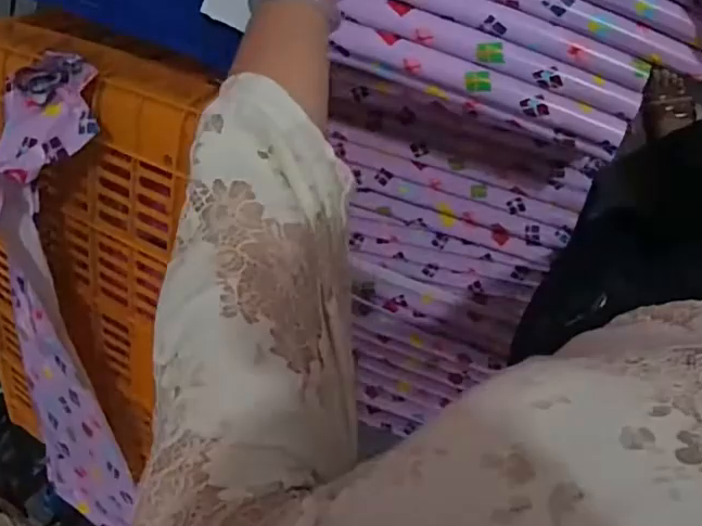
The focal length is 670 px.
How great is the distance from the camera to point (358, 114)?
913 mm

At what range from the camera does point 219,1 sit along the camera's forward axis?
1.617 ft

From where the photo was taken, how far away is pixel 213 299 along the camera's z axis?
0.288 metres

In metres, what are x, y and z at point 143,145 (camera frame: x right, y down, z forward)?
(-0.206, -0.111, 0.623)

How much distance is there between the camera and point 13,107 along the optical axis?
603 mm

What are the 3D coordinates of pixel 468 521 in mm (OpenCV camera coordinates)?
(36, 84, 202)

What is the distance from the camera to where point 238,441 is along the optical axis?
24.3 centimetres

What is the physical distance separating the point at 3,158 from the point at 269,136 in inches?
14.60

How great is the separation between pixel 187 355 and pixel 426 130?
0.668 m

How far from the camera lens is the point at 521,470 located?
217 mm

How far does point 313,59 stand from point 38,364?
57.3 centimetres

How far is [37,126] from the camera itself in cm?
57.7

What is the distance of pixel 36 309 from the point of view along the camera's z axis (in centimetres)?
71.0

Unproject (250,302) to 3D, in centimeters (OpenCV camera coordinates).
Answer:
(-4.4, 1.7, 28.5)

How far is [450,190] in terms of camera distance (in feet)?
2.933
